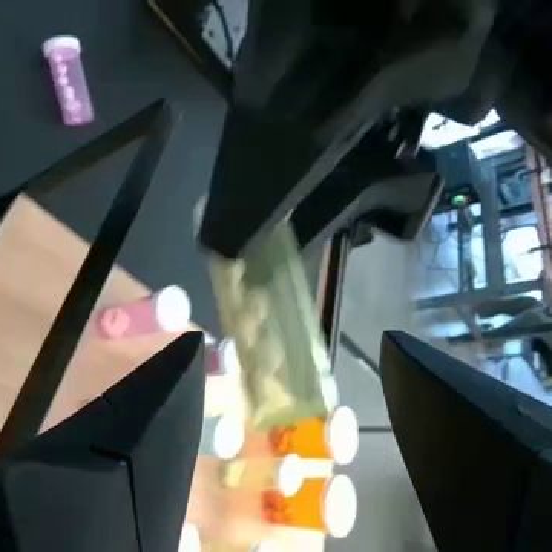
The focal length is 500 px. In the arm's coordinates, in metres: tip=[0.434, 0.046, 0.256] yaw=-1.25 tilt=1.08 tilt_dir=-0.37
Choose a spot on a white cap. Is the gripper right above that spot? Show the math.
White cap: at (174, 307)
Going straight down, the gripper lands at: (287, 360)
Gap right in the picture ≈ 0.100 m (measured parallel to the ground, though from here the point appears left of the landing spot)
Gap up in the picture ≈ 0.071 m
Picture right, in the arm's axes = (cos(yaw), sin(yaw)) = (cos(-1.25), sin(-1.25)) = (0.315, -0.949)
Picture up, in the arm's axes = (-sin(yaw), cos(yaw)) = (0.949, 0.315)
Move = gap right × picture right + gap up × picture up = 0.100 × (0.315, -0.949) + 0.071 × (0.949, 0.315) = (0.099, -0.073) m
New position = tip + move = (0.434, 0.046) + (0.099, -0.073) = (0.533, -0.027) m
Distance to move = √(0.099² + (-0.073)²) = 0.123 m
Lined up (within 0.02 m)? 0.123 ≥ 0.02, so no
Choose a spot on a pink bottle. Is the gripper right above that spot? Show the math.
Pink bottle: at (62, 48)
Going straight down, the gripper lands at: (287, 360)
Gap right in the picture ≈ 0.034 m (measured parallel to the ground, though from here the point appears left of the landing spot)
Gap up in the picture ≈ 0.276 m
Picture right, in the arm's axes = (cos(yaw), sin(yaw)) = (cos(-1.25), sin(-1.25)) = (0.315, -0.949)
Picture up, in the arm's axes = (-sin(yaw), cos(yaw)) = (0.949, 0.315)
Move = gap right × picture right + gap up × picture up = 0.034 × (0.315, -0.949) + 0.276 × (0.949, 0.315) = (0.273, 0.055) m
New position = tip + move = (0.434, 0.046) + (0.273, 0.055) = (0.707, 0.101) m
Distance to move = √(0.273² + 0.055²) = 0.278 m
Lined up (within 0.02 m)? 0.278 ≥ 0.02, so no
